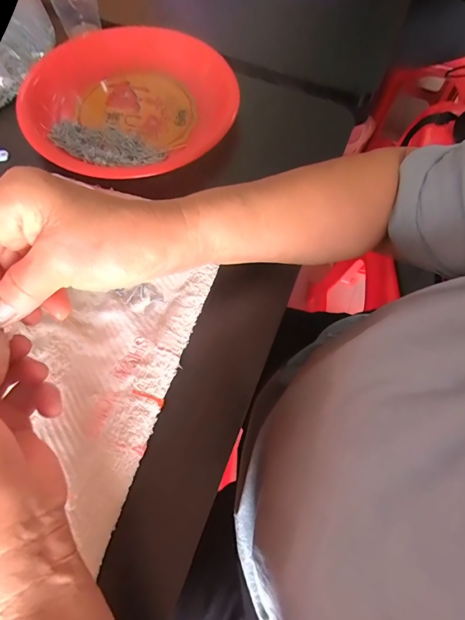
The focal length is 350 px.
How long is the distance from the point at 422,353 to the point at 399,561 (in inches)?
4.43

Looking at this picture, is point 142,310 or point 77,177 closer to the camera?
point 142,310

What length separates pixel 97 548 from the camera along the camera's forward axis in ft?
0.77

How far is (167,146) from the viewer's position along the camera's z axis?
14.72 inches

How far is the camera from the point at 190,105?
39.9 centimetres

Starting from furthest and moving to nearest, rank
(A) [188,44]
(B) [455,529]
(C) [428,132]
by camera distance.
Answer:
(C) [428,132], (A) [188,44], (B) [455,529]

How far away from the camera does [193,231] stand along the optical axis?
0.687 feet

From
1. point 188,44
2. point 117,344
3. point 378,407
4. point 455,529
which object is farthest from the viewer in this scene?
point 188,44

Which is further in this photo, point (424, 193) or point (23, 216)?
point (424, 193)

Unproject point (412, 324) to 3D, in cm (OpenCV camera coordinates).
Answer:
(12.6, 1.0, 24.6)

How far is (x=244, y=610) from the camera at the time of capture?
0.36 m

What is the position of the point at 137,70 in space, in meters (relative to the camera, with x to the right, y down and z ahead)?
(-0.113, -0.285, 0.414)

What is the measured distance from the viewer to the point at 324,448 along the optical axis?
0.25 m

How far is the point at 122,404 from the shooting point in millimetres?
267

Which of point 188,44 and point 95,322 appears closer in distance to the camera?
point 95,322

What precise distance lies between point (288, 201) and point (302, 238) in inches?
1.19

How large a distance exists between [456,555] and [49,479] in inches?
7.94

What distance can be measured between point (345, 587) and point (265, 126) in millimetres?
498

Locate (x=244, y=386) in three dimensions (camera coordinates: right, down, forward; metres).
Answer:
(0.011, 0.071, 0.332)

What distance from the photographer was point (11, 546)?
15.6cm

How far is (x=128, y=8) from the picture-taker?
0.71 metres

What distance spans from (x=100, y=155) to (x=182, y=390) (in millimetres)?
243

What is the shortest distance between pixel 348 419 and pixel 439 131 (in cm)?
82.9
